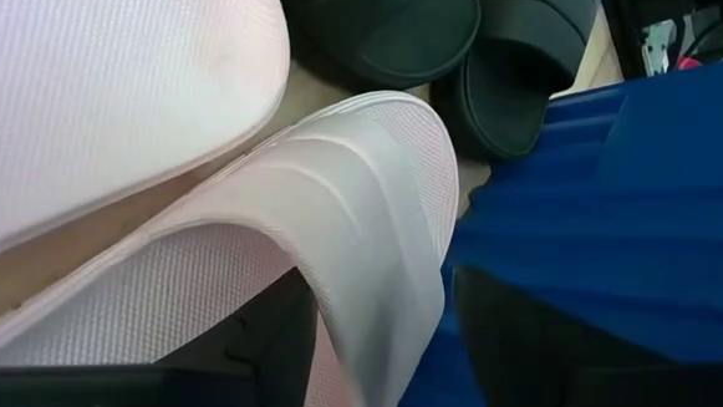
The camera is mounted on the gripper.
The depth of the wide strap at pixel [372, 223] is 12.3 cm.
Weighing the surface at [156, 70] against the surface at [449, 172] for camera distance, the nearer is the surface at [156, 70].
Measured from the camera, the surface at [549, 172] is 21.2 cm away.
